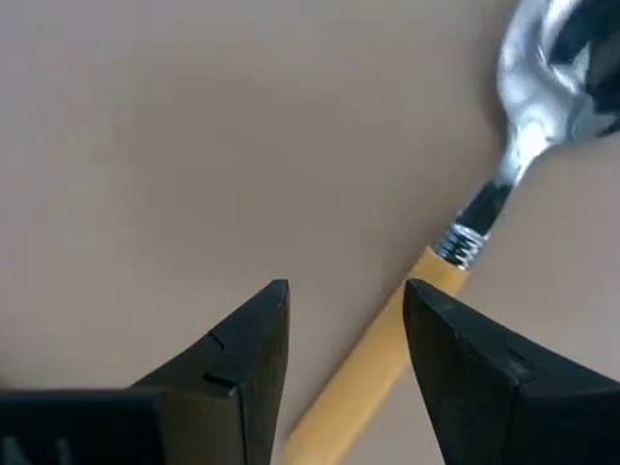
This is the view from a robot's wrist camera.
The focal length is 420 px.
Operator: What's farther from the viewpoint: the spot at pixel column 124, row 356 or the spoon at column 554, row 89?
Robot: the spot at pixel column 124, row 356
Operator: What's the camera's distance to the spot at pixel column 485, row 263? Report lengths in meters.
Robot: approx. 0.131 m
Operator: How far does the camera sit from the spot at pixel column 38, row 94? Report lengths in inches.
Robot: approx. 5.4 in
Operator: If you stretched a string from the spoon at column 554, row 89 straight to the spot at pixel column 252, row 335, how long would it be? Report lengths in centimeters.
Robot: approx. 10.3 cm
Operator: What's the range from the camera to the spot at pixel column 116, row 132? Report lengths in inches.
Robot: approx. 5.4 in
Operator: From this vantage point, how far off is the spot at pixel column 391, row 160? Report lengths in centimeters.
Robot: approx. 12.6 cm
